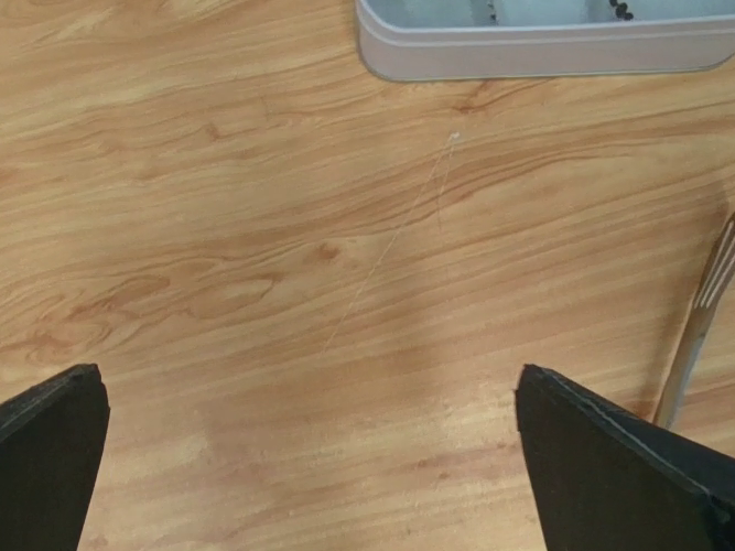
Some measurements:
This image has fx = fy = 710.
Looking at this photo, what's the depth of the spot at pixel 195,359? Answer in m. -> About 0.344 m.
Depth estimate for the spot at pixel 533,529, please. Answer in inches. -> Looks like 13.2 in.
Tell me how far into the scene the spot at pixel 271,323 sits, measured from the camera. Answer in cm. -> Roughly 34.5 cm.
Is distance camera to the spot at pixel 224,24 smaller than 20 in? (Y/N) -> Y
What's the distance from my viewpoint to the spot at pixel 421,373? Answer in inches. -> 13.5 in from the camera.
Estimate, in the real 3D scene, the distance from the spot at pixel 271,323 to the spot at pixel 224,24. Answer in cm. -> Around 15.2 cm, point to point.
